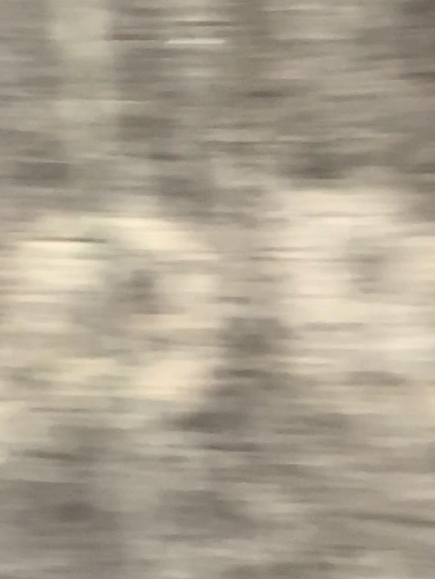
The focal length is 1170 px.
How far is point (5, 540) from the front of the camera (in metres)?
1.95

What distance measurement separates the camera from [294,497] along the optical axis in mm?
1966

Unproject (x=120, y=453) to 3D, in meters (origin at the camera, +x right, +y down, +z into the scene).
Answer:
(-0.16, 0.28, 1.96)

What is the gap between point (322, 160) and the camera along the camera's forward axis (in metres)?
2.01

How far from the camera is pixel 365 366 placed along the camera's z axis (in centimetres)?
199

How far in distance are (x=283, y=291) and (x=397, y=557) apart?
49 centimetres

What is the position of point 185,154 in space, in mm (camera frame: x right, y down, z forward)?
(-55, -226, 2003)

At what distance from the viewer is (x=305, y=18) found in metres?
2.03

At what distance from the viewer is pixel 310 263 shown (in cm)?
200

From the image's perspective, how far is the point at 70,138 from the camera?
2.00 meters

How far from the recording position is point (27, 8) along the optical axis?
6.60ft

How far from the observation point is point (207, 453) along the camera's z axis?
1966 mm

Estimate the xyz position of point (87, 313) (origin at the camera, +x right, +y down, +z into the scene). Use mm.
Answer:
(-220, 39, 1978)
